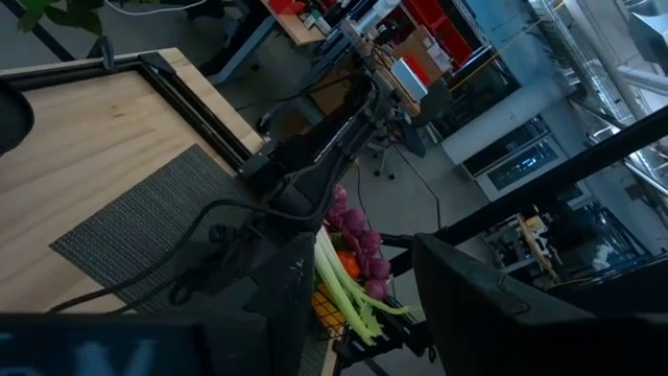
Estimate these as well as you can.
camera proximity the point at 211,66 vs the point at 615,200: the point at 211,66
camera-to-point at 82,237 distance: 0.47 m
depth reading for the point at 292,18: 2.26 m
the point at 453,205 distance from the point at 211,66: 3.85 m
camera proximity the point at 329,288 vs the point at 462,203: the point at 329,288
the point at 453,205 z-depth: 5.05 m
